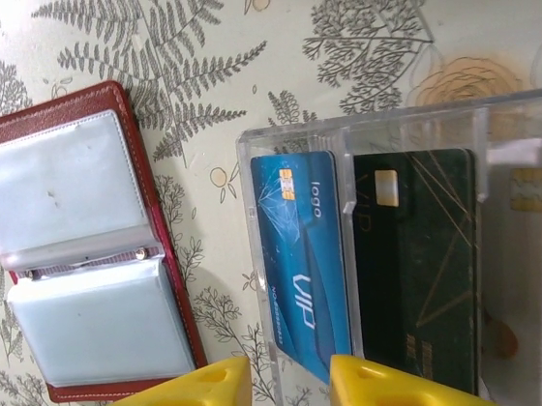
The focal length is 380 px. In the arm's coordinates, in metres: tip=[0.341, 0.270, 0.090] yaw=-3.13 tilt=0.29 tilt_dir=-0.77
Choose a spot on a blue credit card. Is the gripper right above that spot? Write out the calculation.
Blue credit card: pixel (295, 186)
Where the gripper would land: (314, 304)
Offset right in the image ≈ -0.007 m
Offset up in the image ≈ 0.041 m
Image right, in the arm's axes = (cos(yaw), sin(yaw)) = (cos(-3.13), sin(-3.13)) = (-1.000, -0.012)
Image up, in the arm's axes = (-sin(yaw), cos(yaw)) = (0.012, -1.000)
Move = offset right × image right + offset up × image up = -0.007 × (-1.000, -0.012) + 0.041 × (0.012, -1.000) = (0.007, -0.041) m
Goal = tip + move = (0.341, 0.270) + (0.007, -0.041) = (0.348, 0.229) m
Distance to move = √(0.007² + (-0.041)²) = 0.042 m
Lined up (within 0.02 m)? 0.042 ≥ 0.02, so no
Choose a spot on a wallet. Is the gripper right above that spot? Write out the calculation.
Wallet: pixel (67, 201)
Where the gripper would land: (314, 304)
Offset right in the image ≈ -0.125 m
Offset up in the image ≈ 0.029 m
Image right, in the arm's axes = (cos(yaw), sin(yaw)) = (cos(-3.13), sin(-3.13)) = (-1.000, -0.012)
Image up, in the arm's axes = (-sin(yaw), cos(yaw)) = (0.012, -1.000)
Move = offset right × image right + offset up × image up = -0.125 × (-1.000, -0.012) + 0.029 × (0.012, -1.000) = (0.125, -0.028) m
Goal = tip + move = (0.341, 0.270) + (0.125, -0.028) = (0.466, 0.242) m
Distance to move = √(0.125² + (-0.028)²) = 0.128 m
Lined up (within 0.02 m)? 0.128 ≥ 0.02, so no
